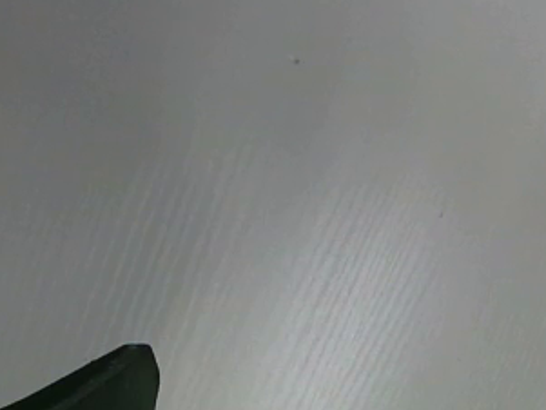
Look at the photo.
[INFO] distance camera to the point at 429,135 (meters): 0.282
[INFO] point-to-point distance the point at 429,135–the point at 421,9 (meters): 0.048
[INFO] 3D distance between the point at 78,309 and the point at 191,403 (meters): 0.057
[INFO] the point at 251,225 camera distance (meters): 0.271
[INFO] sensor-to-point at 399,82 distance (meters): 0.276
